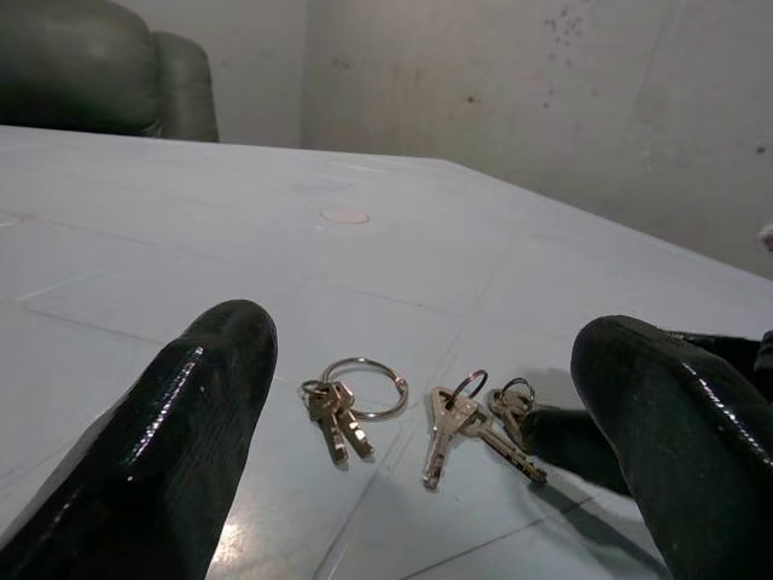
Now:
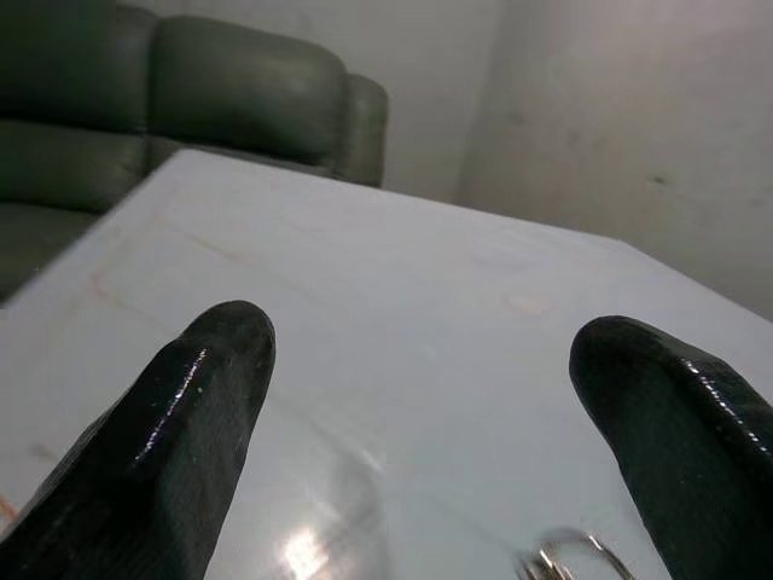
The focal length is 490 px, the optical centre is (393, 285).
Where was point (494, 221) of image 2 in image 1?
[321, 156]
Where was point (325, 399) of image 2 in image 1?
[118, 306]
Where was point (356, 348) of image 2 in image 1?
[158, 265]
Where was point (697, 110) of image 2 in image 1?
[489, 29]
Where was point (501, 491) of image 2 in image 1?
[293, 343]
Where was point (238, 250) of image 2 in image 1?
[23, 205]
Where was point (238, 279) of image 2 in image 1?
[22, 228]
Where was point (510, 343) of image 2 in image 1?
[320, 243]
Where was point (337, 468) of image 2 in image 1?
[126, 353]
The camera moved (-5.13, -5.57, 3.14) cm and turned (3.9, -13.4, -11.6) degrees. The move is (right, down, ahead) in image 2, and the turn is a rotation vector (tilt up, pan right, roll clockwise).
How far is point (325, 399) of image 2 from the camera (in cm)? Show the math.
Match in image 1: (118, 306)
Lens distortion: small
Corrected for the turn = (118, 306) rotated by (-3.9, 13.4, 11.6) degrees = (251, 296)
Disparity in y = 296 - 399 = -103 px
Pixels from centre = 296 - 285 = 11 px
Depth = (focal length * move down - pixels from centre * move ahead) / disparity = (490 * (-5.57) - 11 * 3.14) / (-103) = (-2729.3 - 34.54) / (-103) = -2763.84 / (-103) = 26.8 cm
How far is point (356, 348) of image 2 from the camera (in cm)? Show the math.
Match in image 1: (158, 265)
Lens distortion: small
Corrected for the turn = (158, 265) rotated by (-3.9, 13.4, 11.6) degrees = (291, 266)
Disparity in y = 266 - 348 = -82 px
Pixels from centre = 266 - 285 = -19 px
Depth = (focal length * move down - pixels from centre * move ahead) / disparity = (490 * (-5.57) - (-19) * 3.14) / (-82) = (-2729.3 - (-59.66)) / (-82) = -2669.64 / (-82) = 32.6 cm
